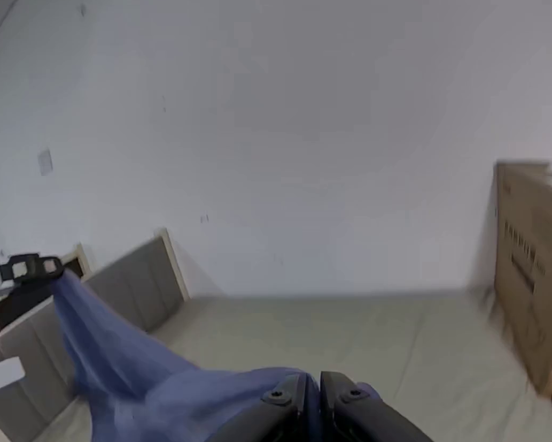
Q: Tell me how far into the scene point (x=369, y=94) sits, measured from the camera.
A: 39 inches
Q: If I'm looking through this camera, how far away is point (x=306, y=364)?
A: 34 inches
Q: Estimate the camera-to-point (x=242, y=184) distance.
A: 51 inches
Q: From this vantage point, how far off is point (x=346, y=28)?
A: 37 inches
